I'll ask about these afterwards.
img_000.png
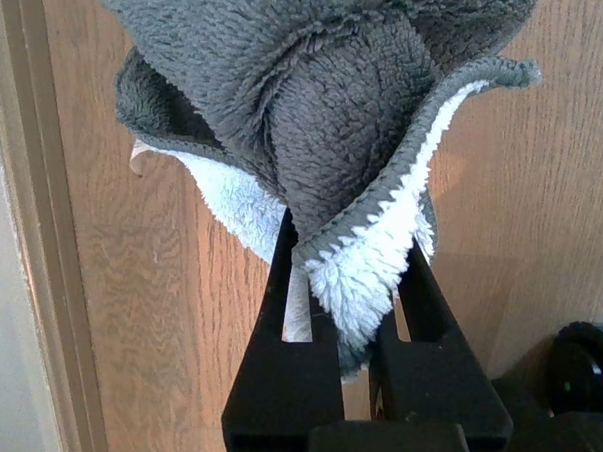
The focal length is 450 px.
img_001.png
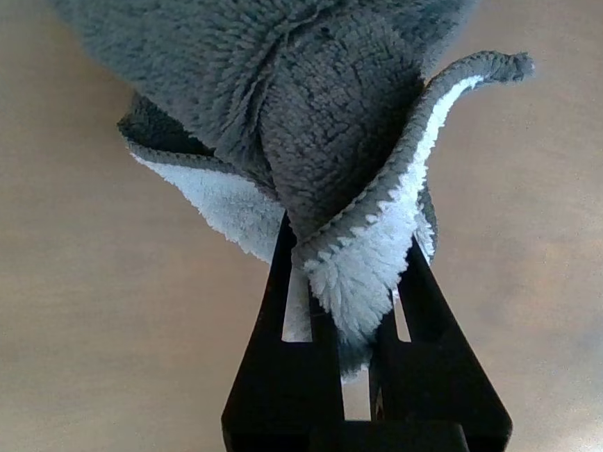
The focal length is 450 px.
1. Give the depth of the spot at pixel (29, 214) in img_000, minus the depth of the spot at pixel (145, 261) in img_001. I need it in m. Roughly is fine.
0.25 m
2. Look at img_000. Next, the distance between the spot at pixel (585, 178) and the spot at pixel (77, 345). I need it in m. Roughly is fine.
0.59 m
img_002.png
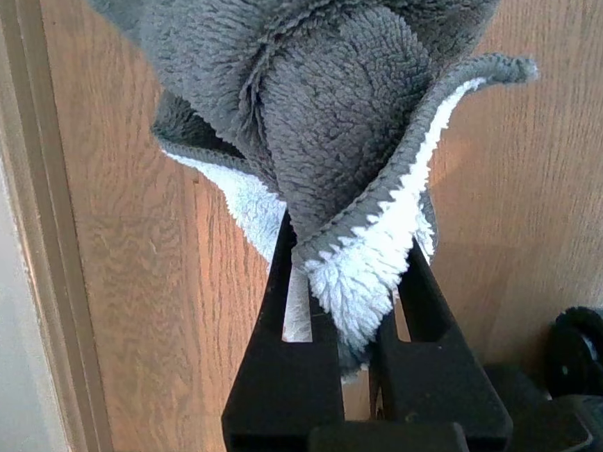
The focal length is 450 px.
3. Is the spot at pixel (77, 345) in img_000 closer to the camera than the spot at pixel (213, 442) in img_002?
yep
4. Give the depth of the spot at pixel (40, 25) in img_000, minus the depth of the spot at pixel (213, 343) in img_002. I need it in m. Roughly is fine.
-0.17 m
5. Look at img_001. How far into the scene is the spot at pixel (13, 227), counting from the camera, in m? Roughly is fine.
0.14 m
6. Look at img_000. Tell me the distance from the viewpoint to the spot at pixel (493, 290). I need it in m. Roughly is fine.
0.52 m
